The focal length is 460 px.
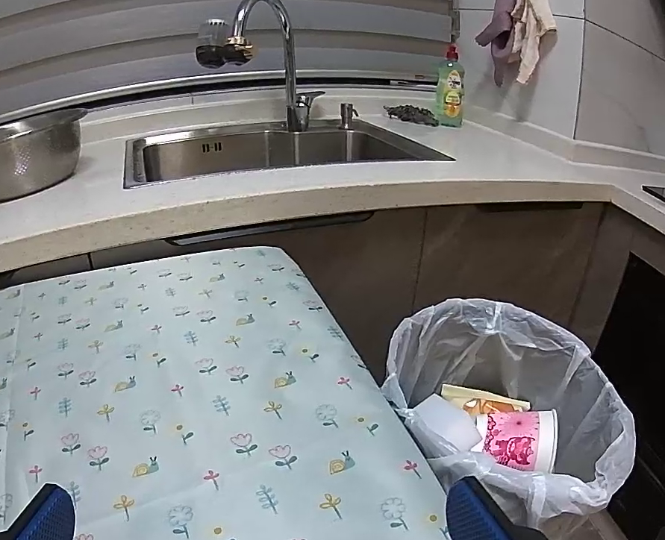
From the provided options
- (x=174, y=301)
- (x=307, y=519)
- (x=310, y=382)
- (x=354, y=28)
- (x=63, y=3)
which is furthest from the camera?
(x=354, y=28)

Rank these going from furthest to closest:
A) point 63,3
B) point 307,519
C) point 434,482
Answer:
point 63,3
point 434,482
point 307,519

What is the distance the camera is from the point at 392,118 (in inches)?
46.87

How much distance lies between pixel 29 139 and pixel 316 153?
646 millimetres

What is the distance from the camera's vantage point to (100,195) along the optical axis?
0.60 meters

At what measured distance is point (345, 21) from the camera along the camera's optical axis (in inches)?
44.27

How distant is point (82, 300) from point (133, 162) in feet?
1.23

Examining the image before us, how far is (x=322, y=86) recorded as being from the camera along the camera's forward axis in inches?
46.51

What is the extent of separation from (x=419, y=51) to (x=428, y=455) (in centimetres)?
123.5

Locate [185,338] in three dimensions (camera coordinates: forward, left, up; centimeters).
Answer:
(41.6, 13.9, -6.3)

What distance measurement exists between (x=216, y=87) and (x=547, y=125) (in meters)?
0.82

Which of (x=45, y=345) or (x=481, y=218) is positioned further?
(x=481, y=218)

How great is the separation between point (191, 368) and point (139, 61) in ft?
2.98

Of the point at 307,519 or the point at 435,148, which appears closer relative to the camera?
the point at 307,519

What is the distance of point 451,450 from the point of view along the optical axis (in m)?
0.30

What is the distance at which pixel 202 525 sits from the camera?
0.797ft

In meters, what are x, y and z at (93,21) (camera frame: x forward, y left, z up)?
(0.871, 0.522, 0.622)

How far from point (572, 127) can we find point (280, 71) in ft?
2.41

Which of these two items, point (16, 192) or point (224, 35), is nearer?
point (16, 192)

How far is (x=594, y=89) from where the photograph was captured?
921 mm

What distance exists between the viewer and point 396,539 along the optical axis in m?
0.24

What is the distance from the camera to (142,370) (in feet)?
1.22

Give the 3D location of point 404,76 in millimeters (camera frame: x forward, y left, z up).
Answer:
(1267, -227, 574)
